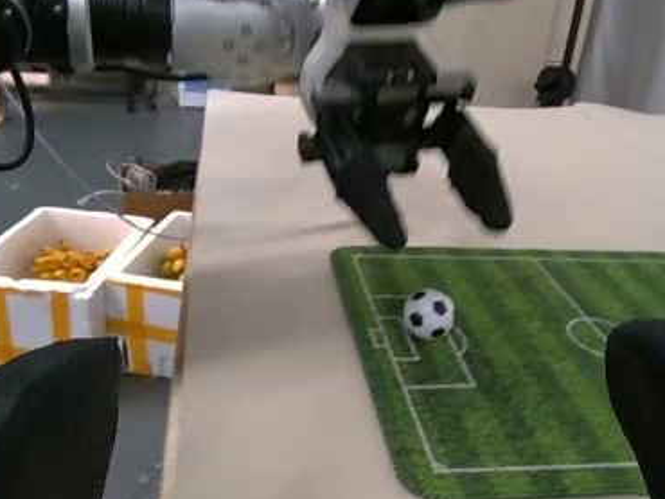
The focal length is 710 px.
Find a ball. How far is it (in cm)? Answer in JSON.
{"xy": [428, 311], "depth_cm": 31.4}
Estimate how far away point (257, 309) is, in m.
0.332
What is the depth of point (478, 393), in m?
0.282
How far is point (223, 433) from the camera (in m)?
0.254
